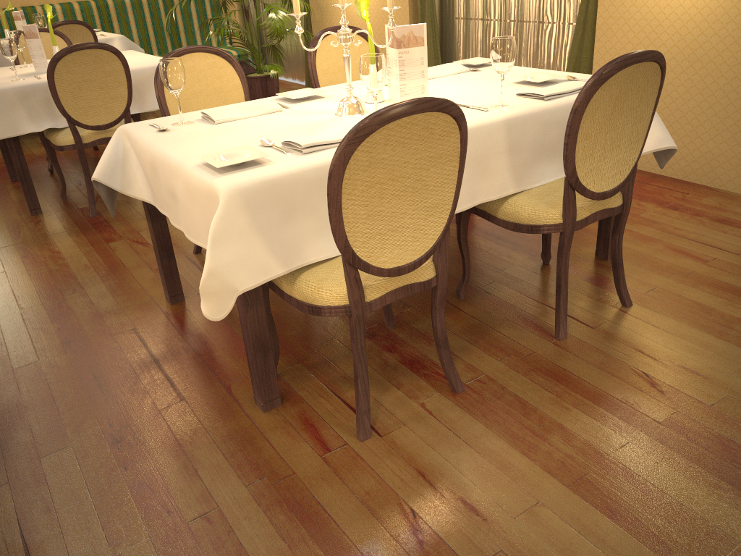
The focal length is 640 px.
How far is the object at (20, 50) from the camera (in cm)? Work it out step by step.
Endpoints: (17, 30), (25, 65)
Physical span ≈ 23.5 cm
Span in pixels = √((25 - 17)² + (65 - 30)²) = 36 px
Distance = focal length · physical span / span in pixels = 640 · 23.5 / 36 = 417.8 cm
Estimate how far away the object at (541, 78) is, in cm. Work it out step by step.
Endpoints: (513, 80), (566, 76)
Physical span ≈ 21.7 cm
Span in pixels = √((566 - 513)² + (80 - 76)²) = 53 px
Distance = focal length · physical span / span in pixels = 640 · 21.7 / 53 = 262.0 cm
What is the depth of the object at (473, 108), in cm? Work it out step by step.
Endpoints: (458, 105), (488, 109)
Physical span ≈ 10.9 cm
Span in pixels = √((488 - 458)² + (109 - 105)²) = 30 px
Distance = focal length · physical span / span in pixels = 640 · 10.9 / 30 = 232.5 cm
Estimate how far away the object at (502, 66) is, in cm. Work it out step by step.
Endpoints: (503, 35), (503, 107)
Physical span ≈ 24.8 cm
Span in pixels = 107 - 35 = 72 px
Distance = focal length · physical span / span in pixels = 640 · 24.8 / 72 = 220.4 cm
